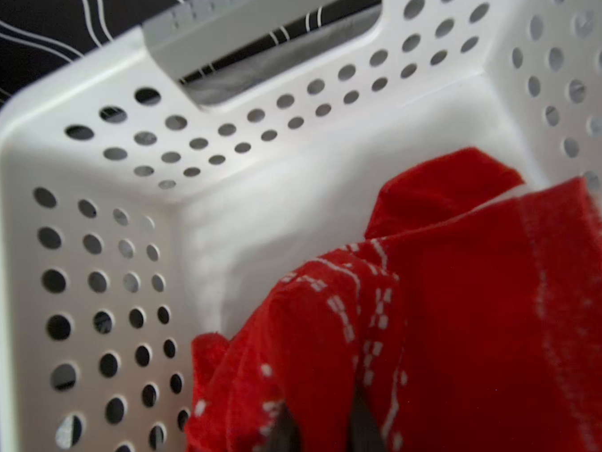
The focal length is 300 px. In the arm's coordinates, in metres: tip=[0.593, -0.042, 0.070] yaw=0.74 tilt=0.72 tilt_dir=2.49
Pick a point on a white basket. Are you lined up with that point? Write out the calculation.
White basket: pixel (235, 223)
Spot straight below the gripper: (330, 403)
Offset right in the picture ≈ -0.061 m
Offset up in the picture ≈ 0.069 m
Picture right, in the arm's axes = (cos(yaw), sin(yaw)) = (cos(0.74), sin(0.74)) = (0.738, 0.674)
Picture up, in the arm's axes = (-sin(yaw), cos(yaw)) = (-0.674, 0.738)
Move = offset right · picture right + offset up · picture up = -0.061 · (0.738, 0.674) + 0.069 · (-0.674, 0.738) = (-0.092, 0.010) m
New position = tip + move = (0.593, -0.042) + (-0.092, 0.010) = (0.501, -0.032) m
Length of the move = √((-0.092)² + 0.010²) = 0.093 m
Lined up (within 0.02 m)? 0.093 ≥ 0.02, so no
